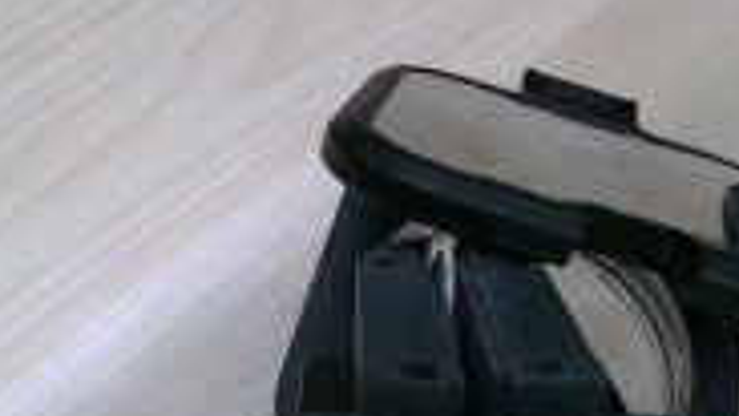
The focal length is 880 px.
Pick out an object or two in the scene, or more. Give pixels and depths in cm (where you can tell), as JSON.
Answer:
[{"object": "raised lid", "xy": [559, 167], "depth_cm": 12.9}, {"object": "clear wall", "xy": [636, 308]}]

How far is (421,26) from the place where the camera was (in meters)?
0.306

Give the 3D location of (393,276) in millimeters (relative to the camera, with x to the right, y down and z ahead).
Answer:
(3, 8, 103)

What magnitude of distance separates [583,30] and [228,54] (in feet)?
0.408

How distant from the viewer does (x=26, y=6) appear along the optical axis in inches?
11.34

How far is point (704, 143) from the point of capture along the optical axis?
11.53 inches

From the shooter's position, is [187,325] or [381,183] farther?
[187,325]

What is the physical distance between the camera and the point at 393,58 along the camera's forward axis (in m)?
0.295

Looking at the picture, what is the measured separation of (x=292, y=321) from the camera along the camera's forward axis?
23.4cm

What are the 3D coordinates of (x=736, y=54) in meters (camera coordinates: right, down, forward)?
(0.132, -0.054, 0.321)

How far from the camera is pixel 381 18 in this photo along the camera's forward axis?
0.306 meters

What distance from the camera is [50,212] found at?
0.801ft

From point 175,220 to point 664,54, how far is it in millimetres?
181

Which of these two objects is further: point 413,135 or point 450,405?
point 413,135

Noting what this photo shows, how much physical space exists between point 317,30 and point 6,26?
0.318 ft

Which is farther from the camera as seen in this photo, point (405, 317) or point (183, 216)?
point (183, 216)

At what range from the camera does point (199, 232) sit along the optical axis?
0.811 feet

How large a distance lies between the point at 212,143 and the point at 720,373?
0.172 m
